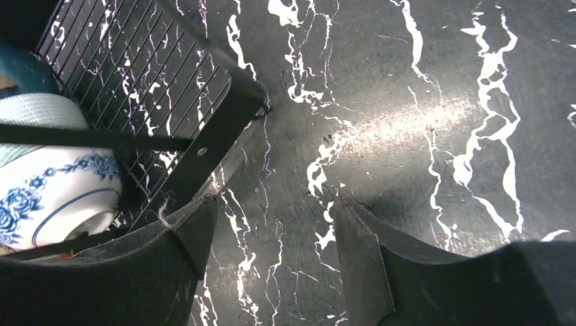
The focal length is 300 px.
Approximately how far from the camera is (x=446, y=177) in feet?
0.679

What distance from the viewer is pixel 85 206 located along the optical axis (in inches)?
10.47

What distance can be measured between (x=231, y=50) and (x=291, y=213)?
0.525ft

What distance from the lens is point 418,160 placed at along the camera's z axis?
214mm

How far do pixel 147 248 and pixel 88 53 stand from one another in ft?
1.235

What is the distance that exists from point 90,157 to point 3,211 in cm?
7.4

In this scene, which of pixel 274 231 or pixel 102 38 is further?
pixel 102 38

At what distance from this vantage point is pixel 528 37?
0.187 m

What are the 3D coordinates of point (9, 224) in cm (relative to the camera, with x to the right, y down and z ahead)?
(-23.2, 4.8, 24.2)

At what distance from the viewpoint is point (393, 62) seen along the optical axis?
8.61 inches

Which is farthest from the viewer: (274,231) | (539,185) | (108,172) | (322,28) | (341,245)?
(108,172)

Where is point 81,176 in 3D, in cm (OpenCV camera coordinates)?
(-18.6, 1.0, 26.2)

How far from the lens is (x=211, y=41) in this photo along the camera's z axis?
0.924 feet

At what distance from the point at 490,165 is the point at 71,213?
33.7 cm

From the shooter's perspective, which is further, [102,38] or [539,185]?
[102,38]

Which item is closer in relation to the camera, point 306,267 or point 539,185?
point 539,185

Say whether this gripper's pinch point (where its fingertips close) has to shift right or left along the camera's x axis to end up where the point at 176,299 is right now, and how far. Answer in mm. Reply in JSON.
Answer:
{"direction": "left", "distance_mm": 29}

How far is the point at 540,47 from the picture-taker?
0.185 metres

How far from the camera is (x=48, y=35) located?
383 millimetres

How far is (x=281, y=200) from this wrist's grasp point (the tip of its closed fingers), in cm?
10.8

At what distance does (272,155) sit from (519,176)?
0.180 metres

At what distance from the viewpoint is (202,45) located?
27.6 centimetres

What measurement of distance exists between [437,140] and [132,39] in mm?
326

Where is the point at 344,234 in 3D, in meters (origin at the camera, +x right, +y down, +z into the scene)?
(0.023, 0.028, 0.119)

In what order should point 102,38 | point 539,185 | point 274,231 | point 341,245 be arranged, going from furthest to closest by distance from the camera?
1. point 102,38
2. point 274,231
3. point 539,185
4. point 341,245

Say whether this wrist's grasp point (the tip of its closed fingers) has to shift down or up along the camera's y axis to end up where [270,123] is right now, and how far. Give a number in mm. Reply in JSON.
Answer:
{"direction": "up", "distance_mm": 55}

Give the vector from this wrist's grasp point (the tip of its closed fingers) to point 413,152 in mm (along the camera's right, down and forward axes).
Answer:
(99, -28, 66)
